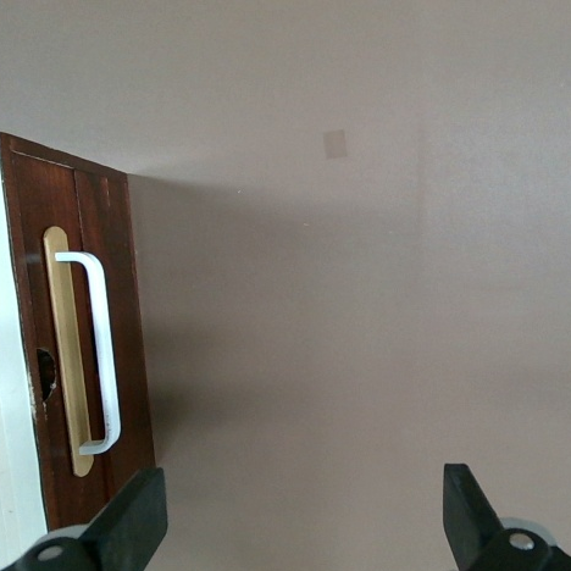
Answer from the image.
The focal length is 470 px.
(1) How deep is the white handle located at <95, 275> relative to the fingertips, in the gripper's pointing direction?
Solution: 224 mm.
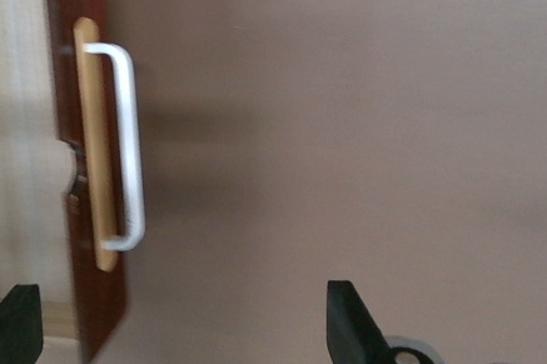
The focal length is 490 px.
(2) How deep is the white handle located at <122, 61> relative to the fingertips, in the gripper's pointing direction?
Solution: 234 mm.
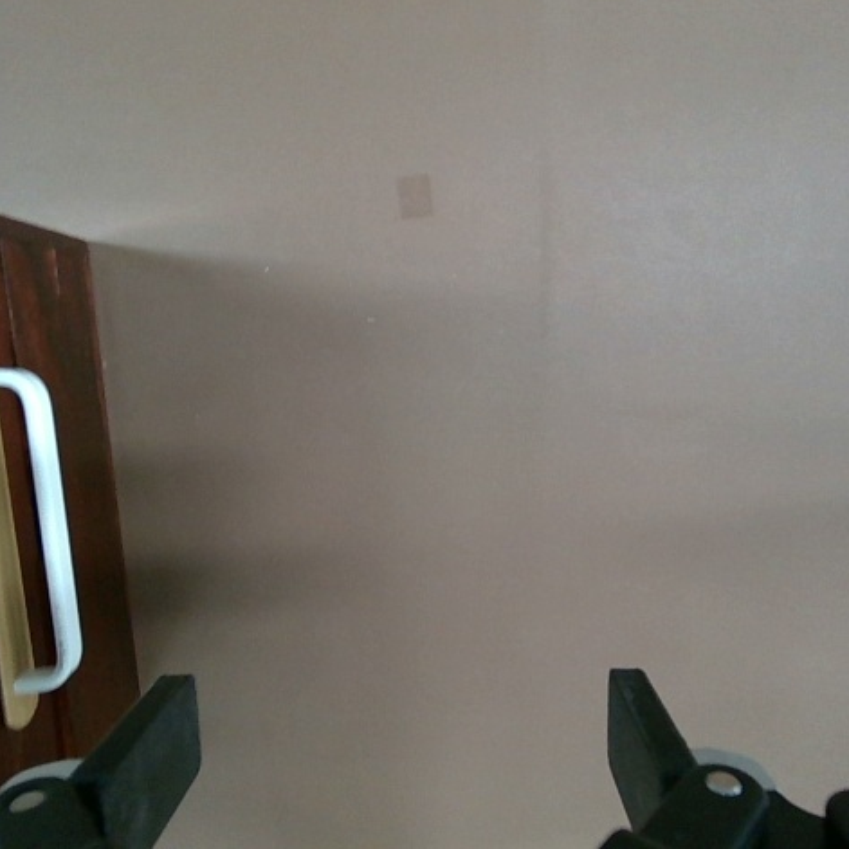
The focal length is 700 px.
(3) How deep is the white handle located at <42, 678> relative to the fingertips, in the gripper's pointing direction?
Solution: 189 mm.
